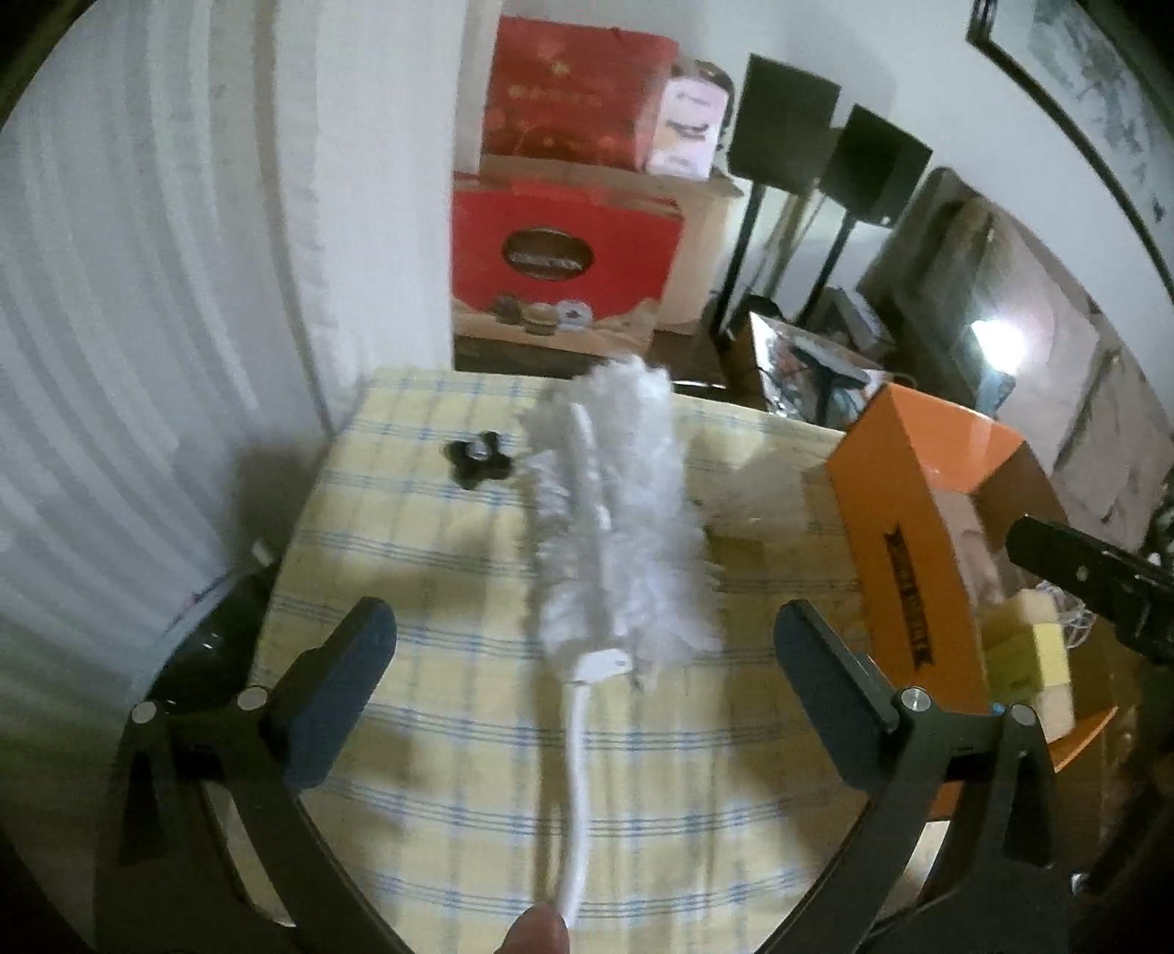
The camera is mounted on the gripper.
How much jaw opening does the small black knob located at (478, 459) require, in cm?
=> Around 3.4cm across.
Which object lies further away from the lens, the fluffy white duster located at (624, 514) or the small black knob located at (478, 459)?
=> The small black knob, it's more distant.
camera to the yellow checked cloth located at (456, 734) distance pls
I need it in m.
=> It's roughly 0.188m from the lens.
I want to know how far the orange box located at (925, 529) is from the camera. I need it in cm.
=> The orange box located at (925, 529) sits about 21.3cm away.
